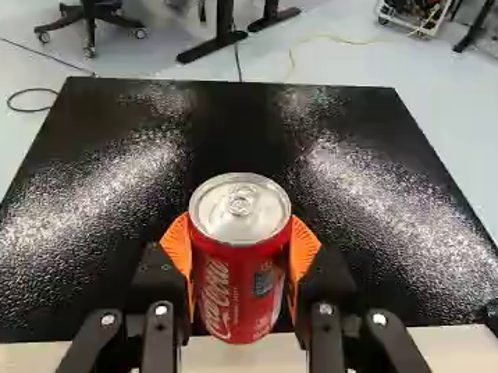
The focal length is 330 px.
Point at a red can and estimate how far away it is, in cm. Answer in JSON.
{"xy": [238, 210], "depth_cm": 17.3}
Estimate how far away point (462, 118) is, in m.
1.881
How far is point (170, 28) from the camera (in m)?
2.307
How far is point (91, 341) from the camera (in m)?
0.114
